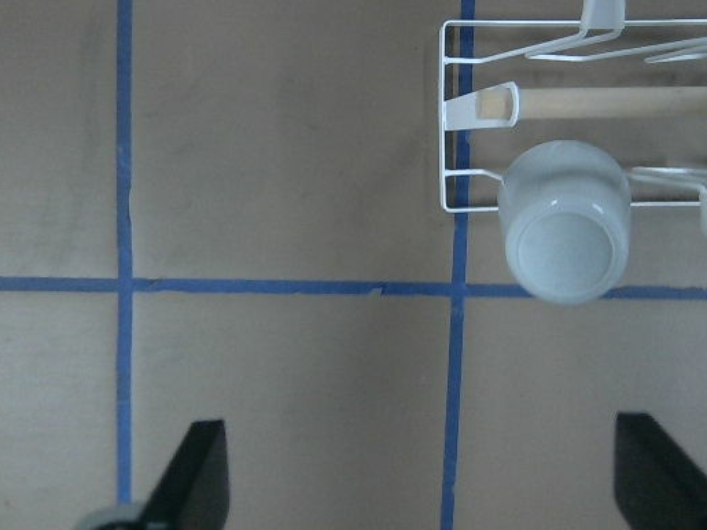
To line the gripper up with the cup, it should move 0.081m right and 0.044m up.
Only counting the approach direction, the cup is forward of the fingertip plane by 0.153m.
